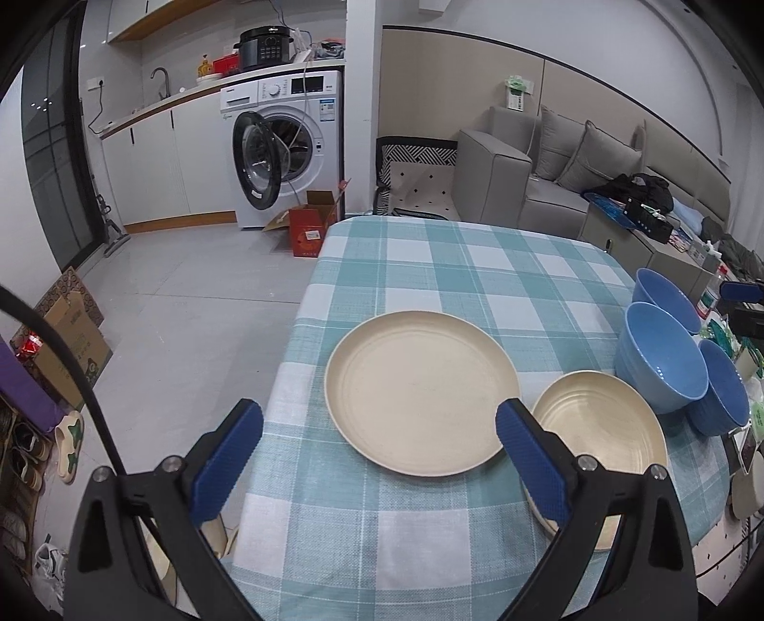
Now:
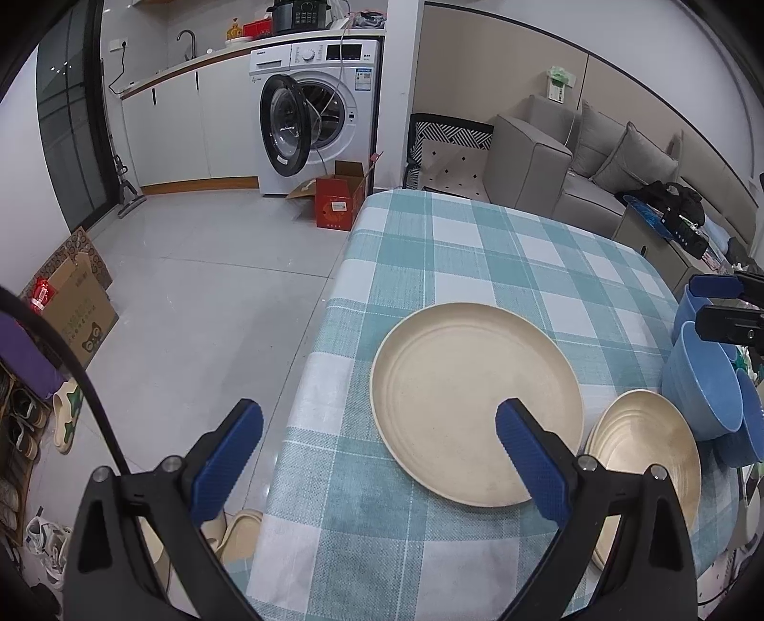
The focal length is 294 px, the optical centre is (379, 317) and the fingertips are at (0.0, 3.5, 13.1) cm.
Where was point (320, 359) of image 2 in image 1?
[288, 368]
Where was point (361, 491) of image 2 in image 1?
[323, 471]
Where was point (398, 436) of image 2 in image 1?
[351, 424]
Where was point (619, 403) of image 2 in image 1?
[560, 384]
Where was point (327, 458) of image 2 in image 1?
[295, 444]
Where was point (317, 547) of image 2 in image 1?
[288, 518]
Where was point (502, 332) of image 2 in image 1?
[442, 332]
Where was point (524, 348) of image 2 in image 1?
[463, 345]
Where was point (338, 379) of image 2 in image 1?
[303, 381]
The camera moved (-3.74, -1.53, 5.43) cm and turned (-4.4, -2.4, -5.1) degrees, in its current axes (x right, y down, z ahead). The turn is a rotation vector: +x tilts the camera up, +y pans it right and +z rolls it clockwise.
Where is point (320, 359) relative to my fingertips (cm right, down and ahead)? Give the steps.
Same point in image 1: (288, 368)
Lens distortion: small
Corrected for the turn = (288, 368) rotated by (4.4, 2.4, 5.1) degrees = (299, 337)
Disparity in y = 337 - 359 = -22 px
Pixels from centre = 337 - 317 = 20 px
Depth = (focal length * move down - pixels from centre * move ahead) / disparity = (294 * (-1.53) - 20 * 5.43) / (-22) = (-449.82 - 108.6) / (-22) = -558.42 / (-22) = 25.4 cm
Right of the camera ~ -5.3 cm
Down from the camera ~ 3.7 cm
Offset = (right, down, depth) - fingertips = (-5.3, 3.7, 25.4) - (0.0, 3.5, 13.1) = (-5.3, 0.2, 12.3) cm
Between the fingers? no
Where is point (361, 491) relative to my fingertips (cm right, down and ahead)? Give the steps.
Same point in image 1: (323, 471)
Lens distortion: too large to triangulate
Depth by eye ~ 18.7 cm
Right of the camera ~ -1.4 cm
Down from the camera ~ 12.7 cm
Offset = (right, down, depth) - fingertips = (-1.4, 12.7, 18.7) - (0.0, 3.5, 13.1) = (-1.4, 9.2, 5.6) cm
Between the fingers? no
